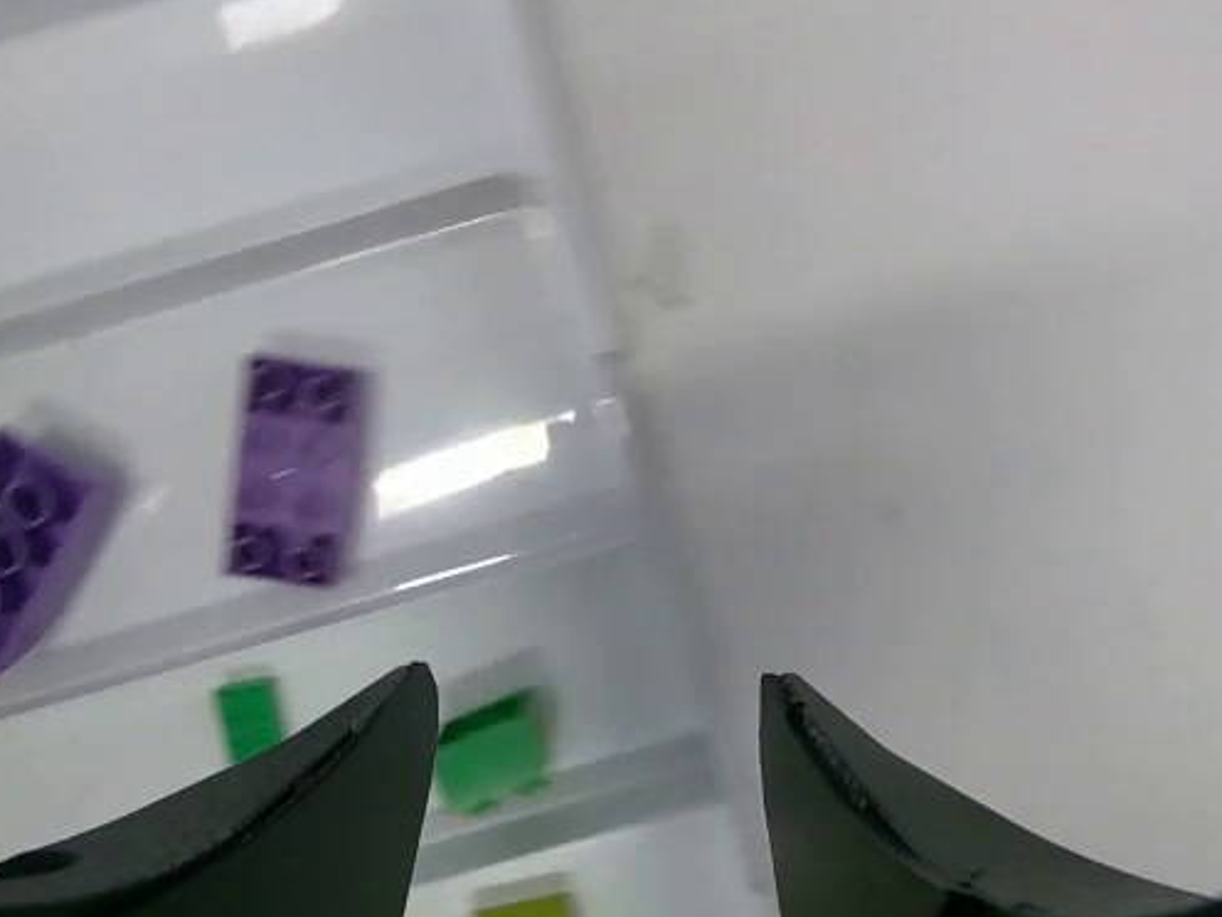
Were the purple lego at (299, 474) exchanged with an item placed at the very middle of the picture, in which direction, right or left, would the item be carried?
Left.

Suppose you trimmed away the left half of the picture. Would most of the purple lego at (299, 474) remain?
No.

